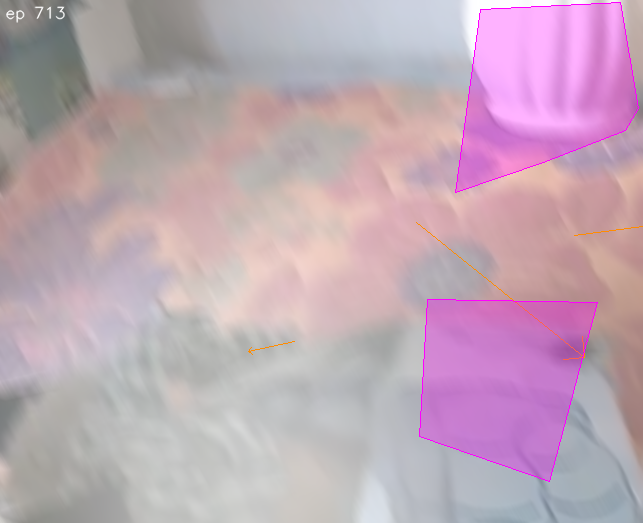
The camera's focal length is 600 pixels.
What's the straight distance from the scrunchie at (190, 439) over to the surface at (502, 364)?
6.7 cm.
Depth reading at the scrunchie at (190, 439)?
12.4 cm.
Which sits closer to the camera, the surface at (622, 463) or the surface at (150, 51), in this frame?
The surface at (622, 463).
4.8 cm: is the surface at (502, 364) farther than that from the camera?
Yes.
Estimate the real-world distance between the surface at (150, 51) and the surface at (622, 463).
49.9 cm.
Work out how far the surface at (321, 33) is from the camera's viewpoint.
40.3 cm.
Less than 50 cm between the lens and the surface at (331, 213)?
Yes.
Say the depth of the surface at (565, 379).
10.8 cm.
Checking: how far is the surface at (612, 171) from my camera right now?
23.0 cm.
